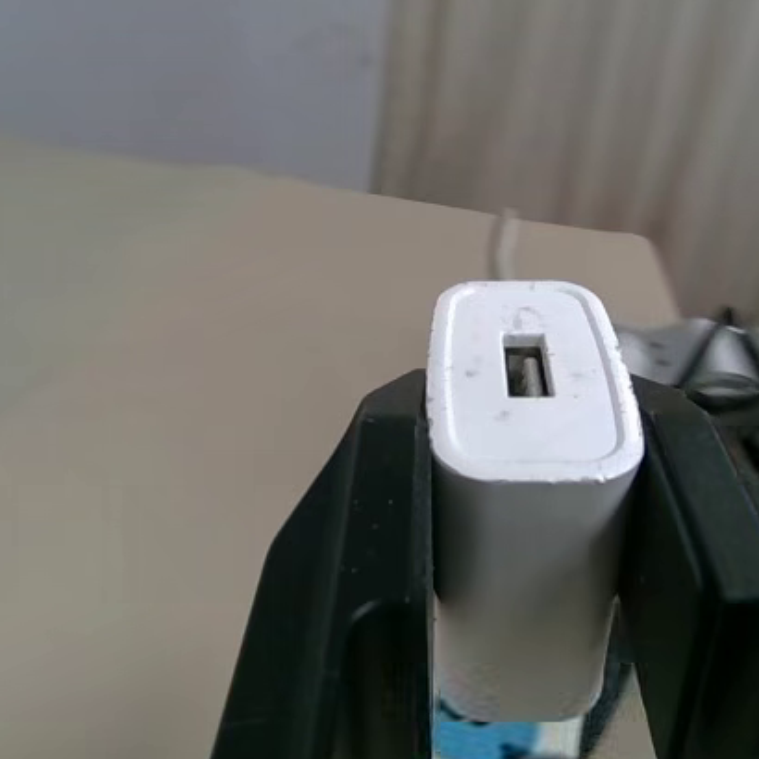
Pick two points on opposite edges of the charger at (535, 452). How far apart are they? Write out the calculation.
True size: about 5.8 cm
Endpoints: (530, 281), (543, 721)
Size in the image = sqrt((543 - 530)^2 + (721 - 281)^2) = 440 px
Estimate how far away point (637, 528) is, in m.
0.07
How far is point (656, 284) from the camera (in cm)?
67.9
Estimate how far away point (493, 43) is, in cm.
122.2
